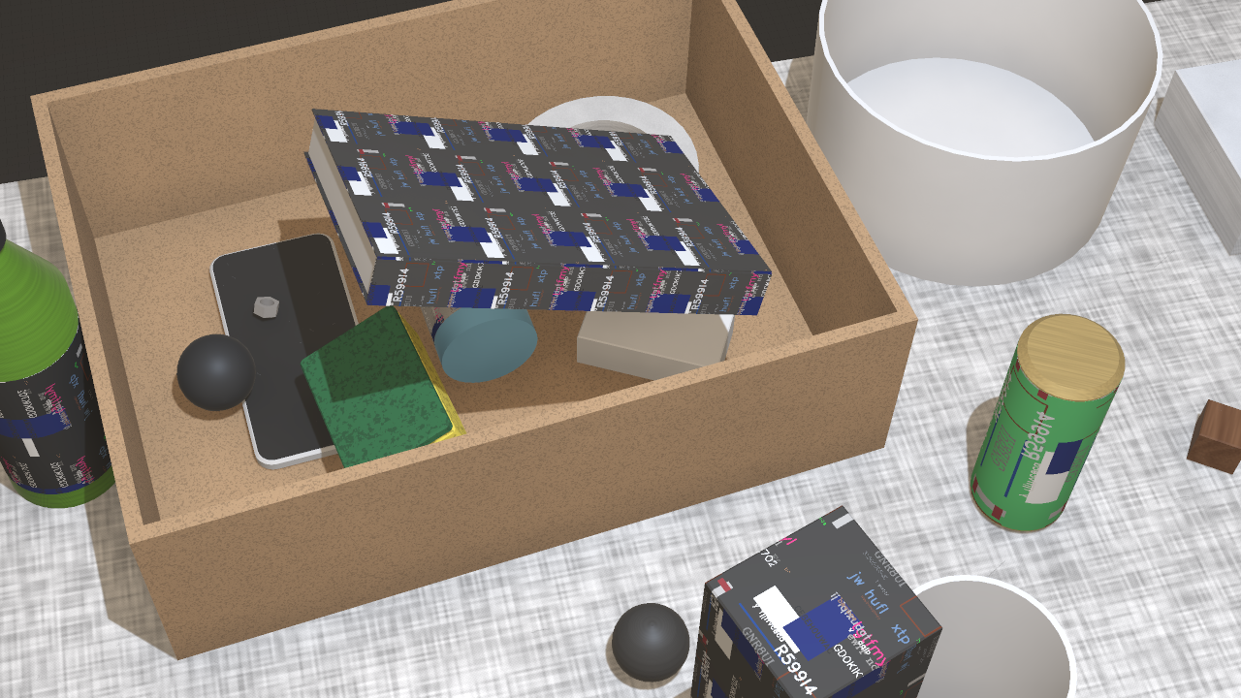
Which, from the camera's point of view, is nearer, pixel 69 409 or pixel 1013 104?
pixel 69 409

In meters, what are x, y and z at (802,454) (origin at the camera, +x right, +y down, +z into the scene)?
(0.100, 0.058, 0.948)

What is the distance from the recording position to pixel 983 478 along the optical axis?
36.66 inches

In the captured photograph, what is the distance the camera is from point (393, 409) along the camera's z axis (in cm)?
91.1

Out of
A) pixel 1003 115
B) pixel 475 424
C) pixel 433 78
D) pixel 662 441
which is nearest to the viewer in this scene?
pixel 662 441

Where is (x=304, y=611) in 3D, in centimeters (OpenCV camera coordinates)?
(-16.3, 13.6, 89.5)

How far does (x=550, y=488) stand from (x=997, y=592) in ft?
0.75

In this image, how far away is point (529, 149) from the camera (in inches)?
35.89

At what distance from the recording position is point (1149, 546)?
94.2 cm

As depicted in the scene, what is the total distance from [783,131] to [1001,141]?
0.21 metres

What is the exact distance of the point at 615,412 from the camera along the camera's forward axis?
0.85 metres

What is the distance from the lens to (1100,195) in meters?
1.02

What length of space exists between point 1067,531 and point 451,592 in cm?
33.7

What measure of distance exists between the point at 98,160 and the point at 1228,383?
669 millimetres

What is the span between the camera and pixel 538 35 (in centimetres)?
104.5

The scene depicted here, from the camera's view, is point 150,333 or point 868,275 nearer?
point 868,275

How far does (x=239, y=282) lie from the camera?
1021 mm
